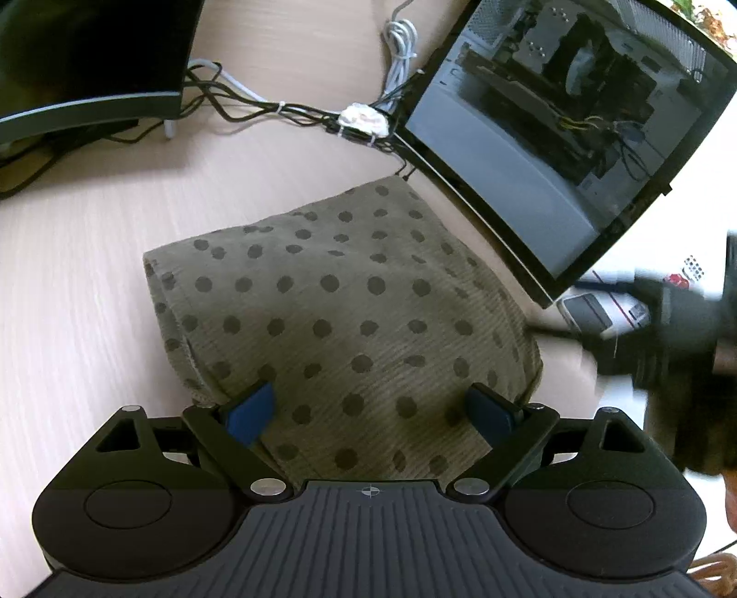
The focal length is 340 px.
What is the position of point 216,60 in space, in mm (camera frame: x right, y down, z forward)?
(-195, -302, 308)

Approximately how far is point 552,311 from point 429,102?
0.35 meters

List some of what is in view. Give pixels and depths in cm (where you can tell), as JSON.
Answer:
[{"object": "dark monitor", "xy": [88, 60]}, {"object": "glass-sided computer case", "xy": [567, 152]}, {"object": "pale wood-grain counter", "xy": [83, 285], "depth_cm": 17.1}]

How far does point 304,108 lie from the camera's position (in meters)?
0.44

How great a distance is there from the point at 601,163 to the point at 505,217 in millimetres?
150

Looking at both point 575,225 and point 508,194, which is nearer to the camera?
point 575,225

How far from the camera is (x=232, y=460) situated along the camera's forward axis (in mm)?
68

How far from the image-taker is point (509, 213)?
40.6cm

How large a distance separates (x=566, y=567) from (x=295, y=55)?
20.76 inches

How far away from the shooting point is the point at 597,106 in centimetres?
28.4

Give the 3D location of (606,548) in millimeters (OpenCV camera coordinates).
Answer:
(39, 41, 36)

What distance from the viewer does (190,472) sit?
0.195 feet

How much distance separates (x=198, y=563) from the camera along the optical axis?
3.7 cm

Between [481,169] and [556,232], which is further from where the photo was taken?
[481,169]

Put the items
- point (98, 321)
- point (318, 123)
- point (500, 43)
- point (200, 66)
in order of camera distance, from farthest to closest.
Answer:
1. point (318, 123)
2. point (500, 43)
3. point (200, 66)
4. point (98, 321)

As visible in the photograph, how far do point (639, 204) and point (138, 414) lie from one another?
426mm

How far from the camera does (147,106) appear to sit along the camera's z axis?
0.16 meters

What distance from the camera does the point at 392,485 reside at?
0.06m
